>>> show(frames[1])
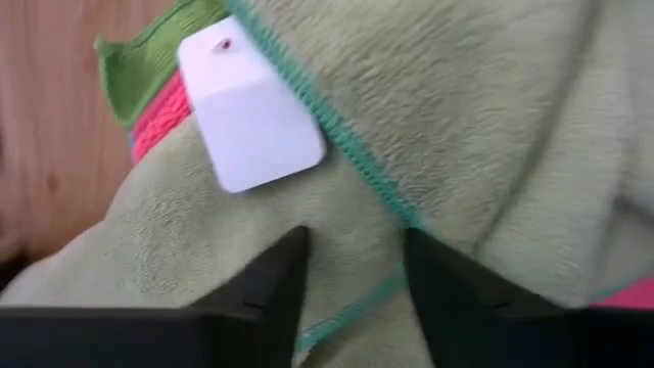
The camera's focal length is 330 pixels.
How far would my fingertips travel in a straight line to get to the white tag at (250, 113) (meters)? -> Approximately 0.054m
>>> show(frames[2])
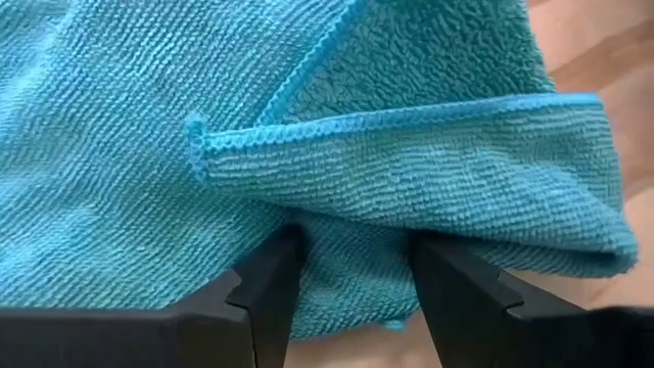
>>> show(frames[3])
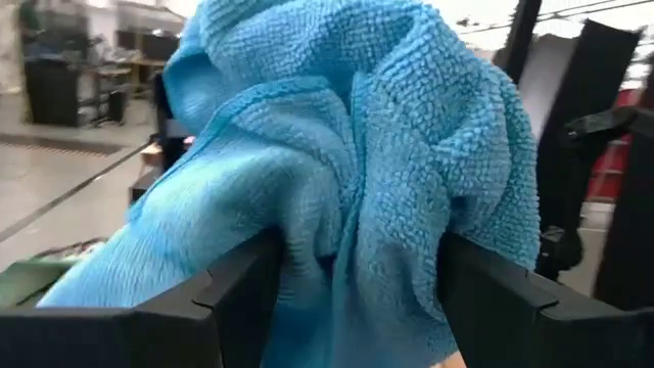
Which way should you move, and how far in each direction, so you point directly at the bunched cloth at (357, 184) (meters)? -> Left 0.002m; up 0.024m
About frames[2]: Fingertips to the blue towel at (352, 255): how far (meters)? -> Approximately 0.009m
